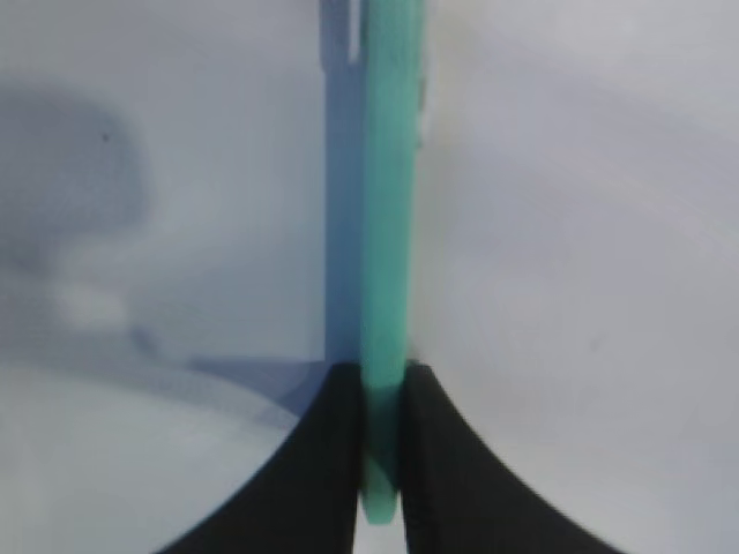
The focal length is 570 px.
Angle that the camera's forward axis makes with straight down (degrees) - 21 deg
